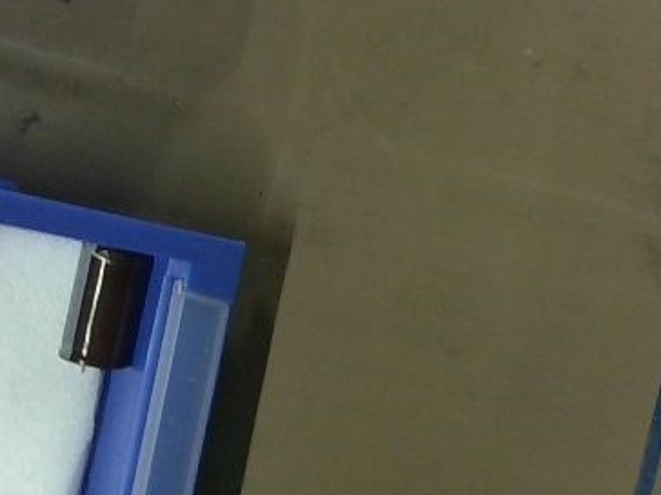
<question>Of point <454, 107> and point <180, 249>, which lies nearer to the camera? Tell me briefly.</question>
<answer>Point <180, 249>, it seems.</answer>
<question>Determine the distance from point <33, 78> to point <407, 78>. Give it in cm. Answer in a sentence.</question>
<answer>It's about 18.6 cm.</answer>
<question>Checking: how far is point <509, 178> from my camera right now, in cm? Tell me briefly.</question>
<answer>Somewhere near 44.0 cm.</answer>
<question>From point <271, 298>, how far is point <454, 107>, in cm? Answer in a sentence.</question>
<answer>I'd say 13.7 cm.</answer>
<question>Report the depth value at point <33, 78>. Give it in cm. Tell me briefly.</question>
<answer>Roughly 40.7 cm.</answer>
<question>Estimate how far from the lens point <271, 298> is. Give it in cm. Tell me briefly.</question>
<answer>Somewhere near 42.5 cm.</answer>
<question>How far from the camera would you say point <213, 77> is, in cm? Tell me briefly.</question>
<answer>41.8 cm.</answer>
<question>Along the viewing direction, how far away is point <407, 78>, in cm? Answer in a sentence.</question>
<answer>I'd estimate 43.2 cm.</answer>
